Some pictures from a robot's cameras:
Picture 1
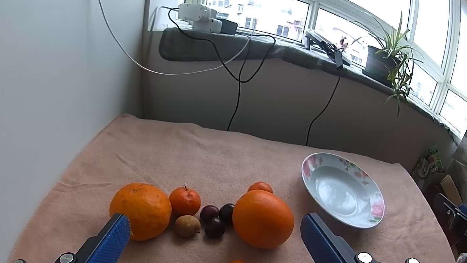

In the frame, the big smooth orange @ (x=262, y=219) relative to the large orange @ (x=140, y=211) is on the right.
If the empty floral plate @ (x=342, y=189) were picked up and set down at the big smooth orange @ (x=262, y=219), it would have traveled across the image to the left.
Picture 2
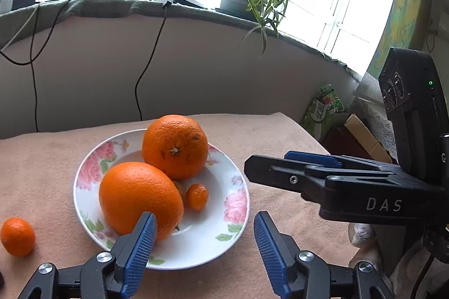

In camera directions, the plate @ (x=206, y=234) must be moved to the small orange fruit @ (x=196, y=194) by 1 centimetre left, 3 centimetres up and 2 centimetres forward.
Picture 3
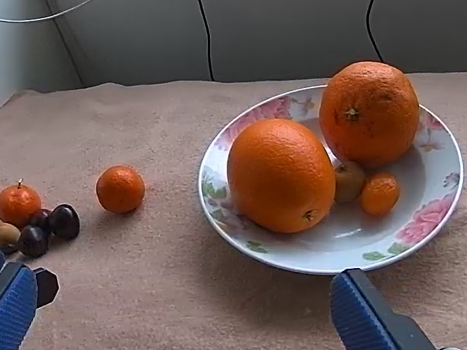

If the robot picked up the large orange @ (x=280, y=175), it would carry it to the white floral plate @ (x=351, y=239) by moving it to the right in the frame.
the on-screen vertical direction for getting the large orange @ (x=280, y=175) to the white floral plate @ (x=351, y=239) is down
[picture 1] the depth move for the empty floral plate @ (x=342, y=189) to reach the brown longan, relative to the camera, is closer
